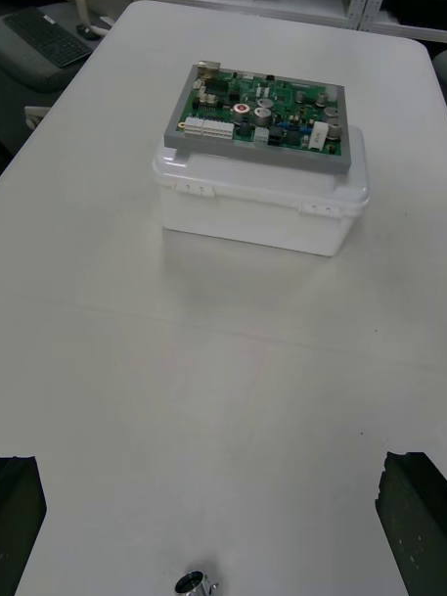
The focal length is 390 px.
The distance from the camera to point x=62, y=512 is 33.1 cm.
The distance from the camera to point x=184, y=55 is 81.5 cm.
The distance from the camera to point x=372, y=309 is 48.0 cm.
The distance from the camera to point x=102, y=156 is 60.3 cm.
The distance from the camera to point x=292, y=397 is 40.8 cm.
